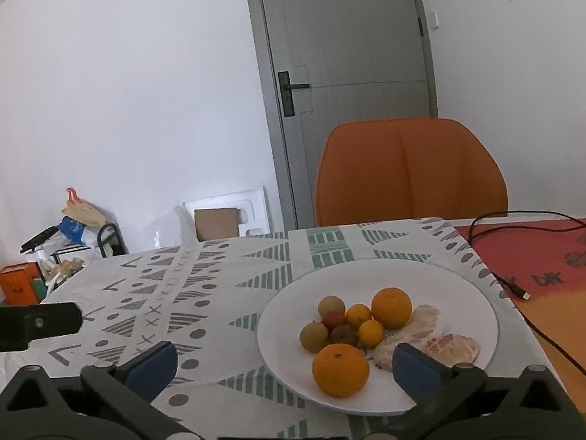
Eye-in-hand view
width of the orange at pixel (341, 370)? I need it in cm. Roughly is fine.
Around 4 centimetres.
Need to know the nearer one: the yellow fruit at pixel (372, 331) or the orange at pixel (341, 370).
The orange.
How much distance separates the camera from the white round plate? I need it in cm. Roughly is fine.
Around 27 centimetres.
